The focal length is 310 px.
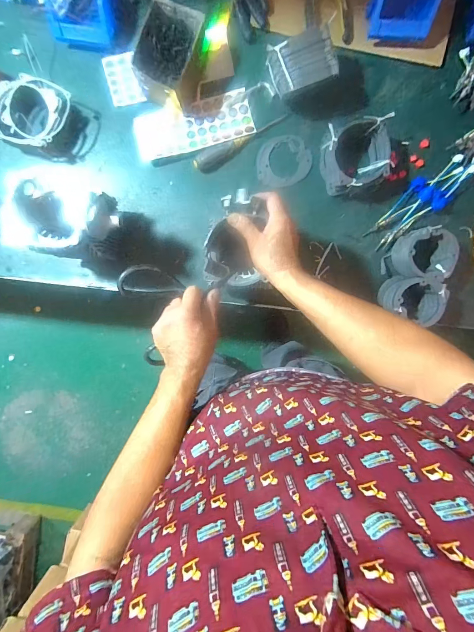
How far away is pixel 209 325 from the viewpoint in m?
0.470

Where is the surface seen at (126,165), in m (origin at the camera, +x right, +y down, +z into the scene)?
(-0.242, -0.329, 0.681)

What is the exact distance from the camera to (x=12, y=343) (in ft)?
4.770

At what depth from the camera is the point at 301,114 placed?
0.669m

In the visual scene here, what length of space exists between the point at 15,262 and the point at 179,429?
23.13 inches

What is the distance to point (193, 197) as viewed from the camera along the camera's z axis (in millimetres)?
686

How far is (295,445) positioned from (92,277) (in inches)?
24.61

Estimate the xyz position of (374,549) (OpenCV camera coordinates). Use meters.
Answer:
(0.072, 0.123, 0.164)

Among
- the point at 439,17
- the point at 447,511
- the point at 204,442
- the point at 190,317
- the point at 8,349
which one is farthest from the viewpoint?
the point at 8,349

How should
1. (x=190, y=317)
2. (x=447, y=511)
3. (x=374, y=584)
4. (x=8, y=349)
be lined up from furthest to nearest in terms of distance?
(x=8, y=349) → (x=190, y=317) → (x=447, y=511) → (x=374, y=584)

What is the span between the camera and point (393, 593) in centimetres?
14.5

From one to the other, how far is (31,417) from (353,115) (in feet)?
5.582

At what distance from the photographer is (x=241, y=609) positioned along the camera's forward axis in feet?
0.544

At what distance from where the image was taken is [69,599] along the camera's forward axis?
0.266 meters

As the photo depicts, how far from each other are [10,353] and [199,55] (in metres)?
1.455

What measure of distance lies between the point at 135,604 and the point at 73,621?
104 millimetres

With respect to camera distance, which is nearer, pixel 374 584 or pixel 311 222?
pixel 374 584

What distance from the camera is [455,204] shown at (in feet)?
2.189

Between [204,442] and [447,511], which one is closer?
[447,511]

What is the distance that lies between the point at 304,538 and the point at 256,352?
1.208 metres

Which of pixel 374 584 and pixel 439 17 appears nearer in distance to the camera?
pixel 374 584

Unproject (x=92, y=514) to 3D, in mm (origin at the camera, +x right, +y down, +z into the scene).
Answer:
(-160, 219, 344)

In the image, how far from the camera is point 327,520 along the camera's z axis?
0.188 metres
